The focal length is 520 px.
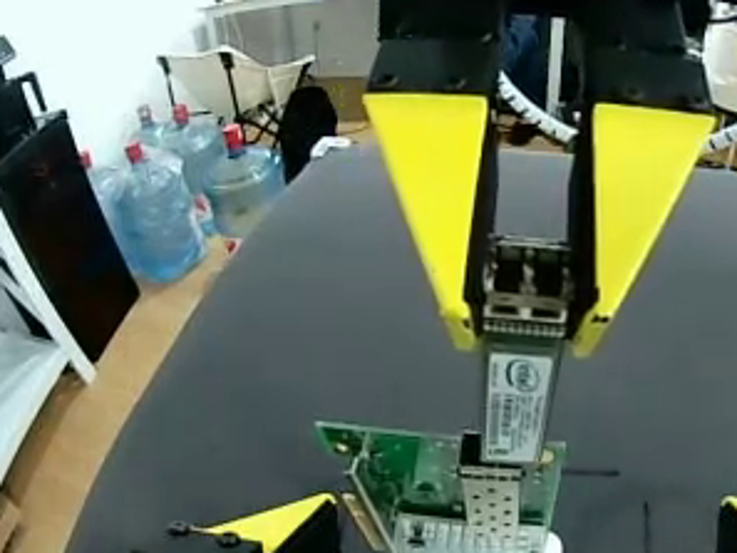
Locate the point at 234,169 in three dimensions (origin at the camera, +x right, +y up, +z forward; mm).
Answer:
(-414, 315, 1518)

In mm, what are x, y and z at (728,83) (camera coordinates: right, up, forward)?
(1141, 690, 1353)

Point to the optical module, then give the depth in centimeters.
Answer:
(519, 400), 10.5 centimeters

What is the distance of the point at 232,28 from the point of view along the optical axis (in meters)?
2.60

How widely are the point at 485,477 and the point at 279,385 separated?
24.0 centimetres

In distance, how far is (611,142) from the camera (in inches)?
3.98

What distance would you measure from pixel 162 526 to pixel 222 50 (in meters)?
1.81

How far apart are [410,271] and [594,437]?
199 millimetres

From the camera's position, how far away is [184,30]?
7.460 feet

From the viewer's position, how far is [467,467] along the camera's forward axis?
0.418 ft

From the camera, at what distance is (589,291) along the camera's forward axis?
0.10 m

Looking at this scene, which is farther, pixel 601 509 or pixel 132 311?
pixel 132 311

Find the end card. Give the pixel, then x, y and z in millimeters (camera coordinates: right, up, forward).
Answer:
(425,462), at (14, -51, 137)

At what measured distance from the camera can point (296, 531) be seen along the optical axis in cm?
9.9

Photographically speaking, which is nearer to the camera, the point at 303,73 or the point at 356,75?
the point at 303,73

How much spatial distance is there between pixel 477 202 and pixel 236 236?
1.57 m

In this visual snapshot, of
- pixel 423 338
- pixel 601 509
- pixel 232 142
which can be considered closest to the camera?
pixel 601 509

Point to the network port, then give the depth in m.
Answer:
[492, 497], 0.134 m

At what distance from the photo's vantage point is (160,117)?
2.26m

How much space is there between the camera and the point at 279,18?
2963 millimetres
